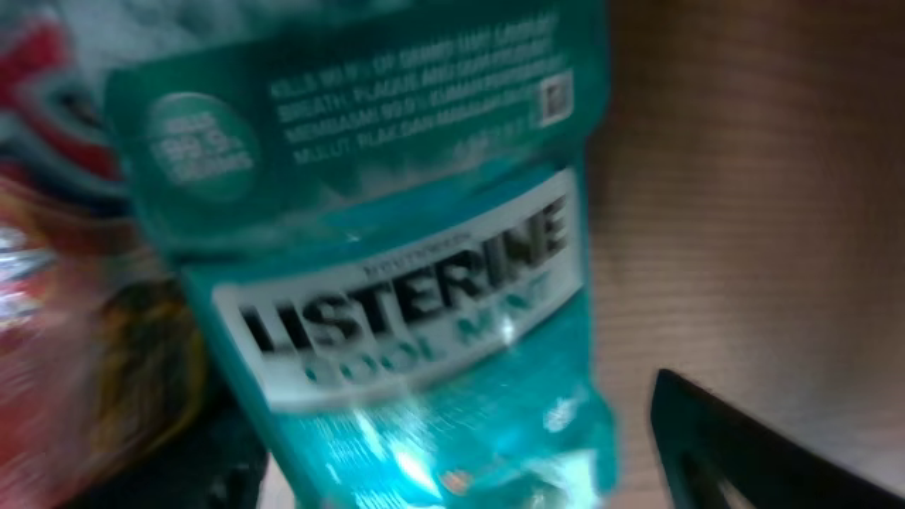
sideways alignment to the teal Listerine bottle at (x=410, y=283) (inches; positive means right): -0.2
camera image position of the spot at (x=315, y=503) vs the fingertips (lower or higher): lower
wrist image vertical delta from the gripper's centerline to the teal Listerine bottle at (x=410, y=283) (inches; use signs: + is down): -1.6
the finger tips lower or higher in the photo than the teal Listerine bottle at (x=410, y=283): lower
